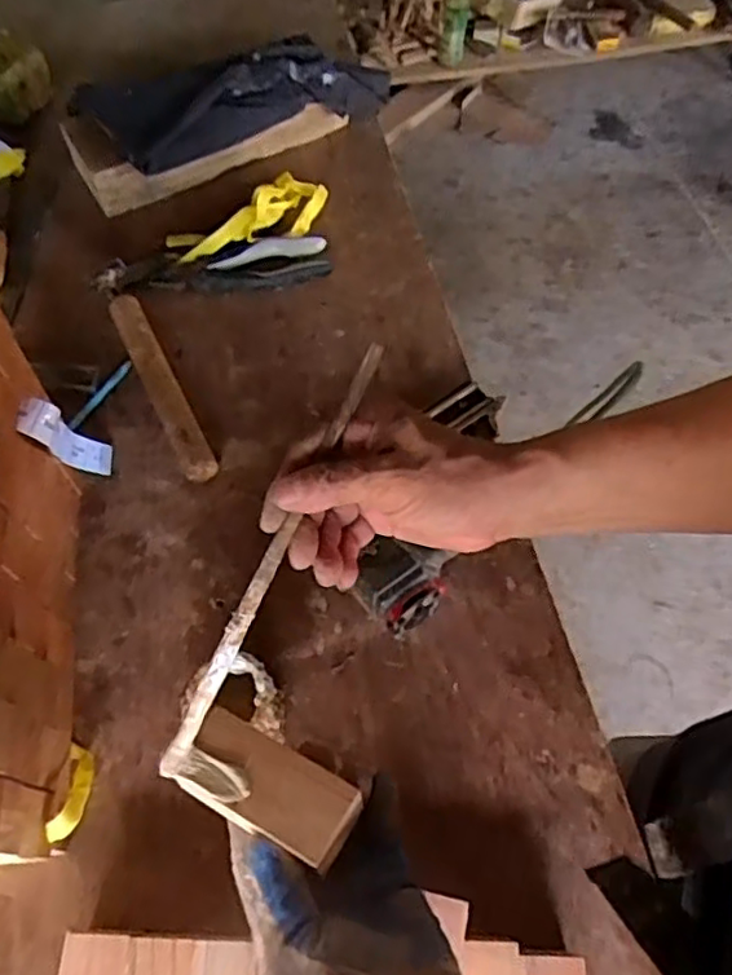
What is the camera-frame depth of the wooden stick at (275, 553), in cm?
41.3
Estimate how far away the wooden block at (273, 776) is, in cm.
40.9
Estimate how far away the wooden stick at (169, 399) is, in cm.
73.9
